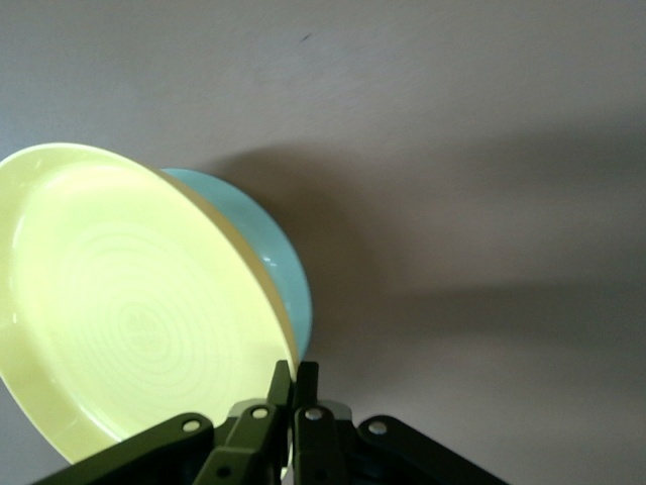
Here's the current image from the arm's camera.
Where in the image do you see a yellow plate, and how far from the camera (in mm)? (132, 314), 187mm
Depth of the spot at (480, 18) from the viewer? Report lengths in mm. 174mm.
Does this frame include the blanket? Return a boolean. False
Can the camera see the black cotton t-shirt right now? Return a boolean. False
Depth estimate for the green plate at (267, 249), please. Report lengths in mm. 236mm.
